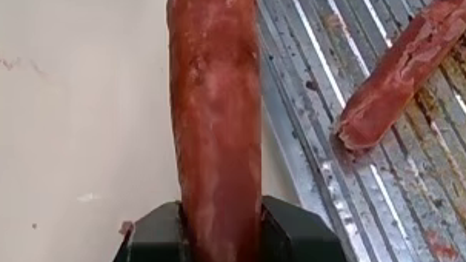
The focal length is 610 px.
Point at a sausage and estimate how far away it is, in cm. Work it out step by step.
Position in the image: (431, 36)
Opposite edges: (404, 31), (440, 60)
Apparent span = √((440 - 404)² + (60 - 31)²) = 46 px
True span ≈ 1.5 cm
Depth = focal length × true span / apparent span = 610 × 1.5 / 46 = 19.9 cm
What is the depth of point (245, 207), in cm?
8.5
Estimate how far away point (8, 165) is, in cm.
24.8
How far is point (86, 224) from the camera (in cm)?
23.1
